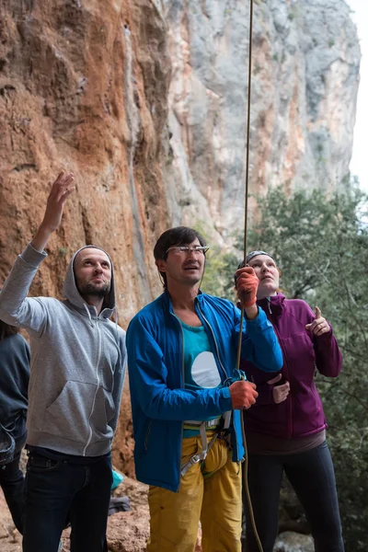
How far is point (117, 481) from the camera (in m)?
4.824
